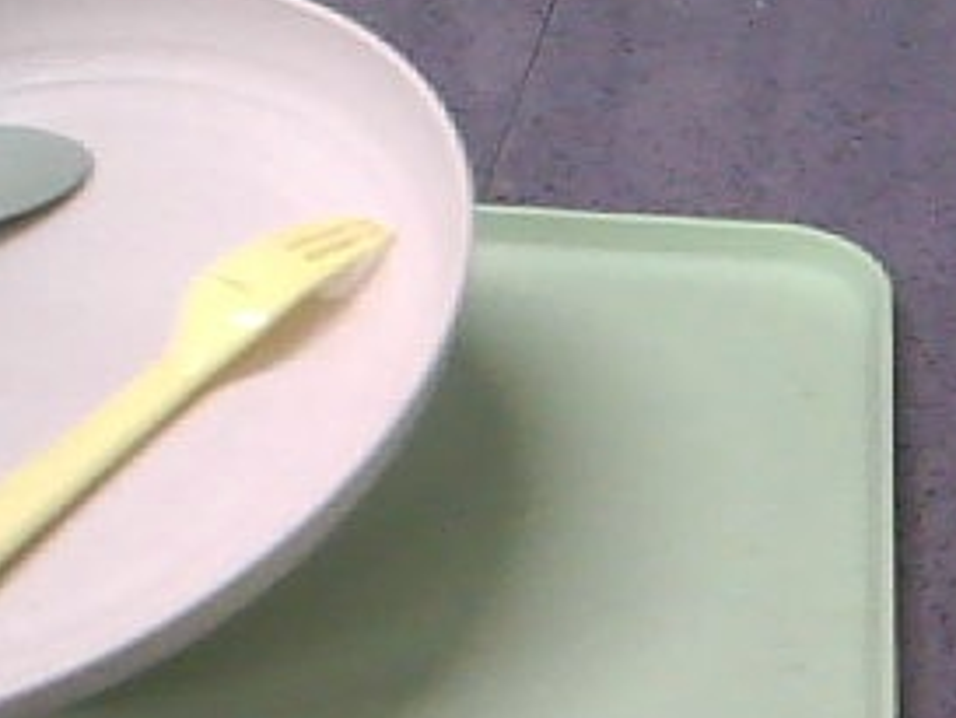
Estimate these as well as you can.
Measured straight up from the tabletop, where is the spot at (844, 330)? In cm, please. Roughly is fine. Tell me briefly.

Its height is 0 cm.

